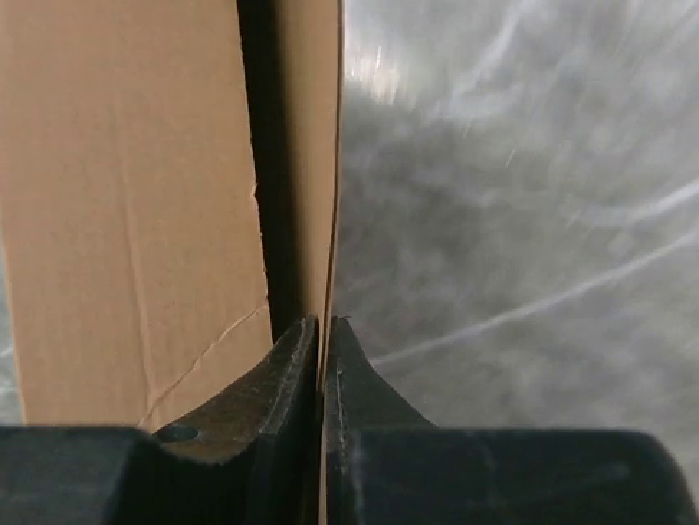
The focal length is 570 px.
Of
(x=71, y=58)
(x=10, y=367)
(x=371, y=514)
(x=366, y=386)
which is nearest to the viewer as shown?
(x=371, y=514)

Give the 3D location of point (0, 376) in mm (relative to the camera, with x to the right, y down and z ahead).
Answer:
(-221, 72, 352)

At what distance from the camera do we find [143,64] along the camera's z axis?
5.18 inches

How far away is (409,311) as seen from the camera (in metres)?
0.29

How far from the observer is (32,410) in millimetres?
123

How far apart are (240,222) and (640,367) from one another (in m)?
0.22

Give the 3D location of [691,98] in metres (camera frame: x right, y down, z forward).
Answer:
(0.155, -0.074, 0.257)

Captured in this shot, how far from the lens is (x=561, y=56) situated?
0.875 feet

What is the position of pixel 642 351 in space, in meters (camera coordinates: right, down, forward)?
(0.140, 0.043, 0.271)

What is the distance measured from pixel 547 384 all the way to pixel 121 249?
0.22 meters

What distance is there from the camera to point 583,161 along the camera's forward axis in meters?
0.27

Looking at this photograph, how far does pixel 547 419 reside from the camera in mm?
283

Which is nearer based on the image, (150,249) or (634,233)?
(150,249)

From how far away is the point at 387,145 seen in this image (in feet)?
0.94

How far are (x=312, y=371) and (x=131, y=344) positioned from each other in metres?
0.05

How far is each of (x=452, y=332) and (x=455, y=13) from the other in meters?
0.16

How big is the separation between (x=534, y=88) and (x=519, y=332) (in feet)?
0.39

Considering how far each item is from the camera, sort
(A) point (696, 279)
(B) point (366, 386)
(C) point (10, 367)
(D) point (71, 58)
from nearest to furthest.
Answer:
(B) point (366, 386) < (D) point (71, 58) < (A) point (696, 279) < (C) point (10, 367)

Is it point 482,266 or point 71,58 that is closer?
point 71,58

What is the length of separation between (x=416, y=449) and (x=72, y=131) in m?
0.12

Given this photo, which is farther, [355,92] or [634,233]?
[355,92]

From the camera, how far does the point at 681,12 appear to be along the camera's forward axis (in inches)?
10.02

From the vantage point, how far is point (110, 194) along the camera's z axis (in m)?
0.13
